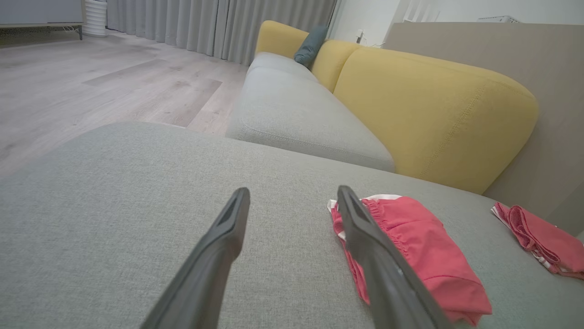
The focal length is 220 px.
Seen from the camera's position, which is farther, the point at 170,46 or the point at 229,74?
the point at 170,46

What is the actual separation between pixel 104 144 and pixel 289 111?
0.527m

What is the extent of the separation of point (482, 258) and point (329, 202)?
0.256m

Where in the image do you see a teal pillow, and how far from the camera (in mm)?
(310,45), 2249 mm

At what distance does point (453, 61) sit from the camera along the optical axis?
3.383ft

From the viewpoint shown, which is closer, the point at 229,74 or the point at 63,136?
the point at 63,136

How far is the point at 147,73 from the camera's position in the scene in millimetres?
1810

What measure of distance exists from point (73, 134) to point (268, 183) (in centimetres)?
106.7

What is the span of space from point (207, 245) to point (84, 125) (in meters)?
1.314

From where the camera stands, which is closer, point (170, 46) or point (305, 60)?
point (305, 60)

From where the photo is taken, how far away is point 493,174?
0.714 meters

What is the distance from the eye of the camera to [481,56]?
90.0cm

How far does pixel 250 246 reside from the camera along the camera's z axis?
240mm

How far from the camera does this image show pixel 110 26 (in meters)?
3.020

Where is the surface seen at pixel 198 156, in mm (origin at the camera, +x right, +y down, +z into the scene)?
(-152, -30, 362)

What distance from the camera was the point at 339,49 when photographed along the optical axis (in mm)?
1722

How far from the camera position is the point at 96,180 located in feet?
0.865

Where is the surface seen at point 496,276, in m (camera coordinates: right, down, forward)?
(0.295, 0.147, 0.307)
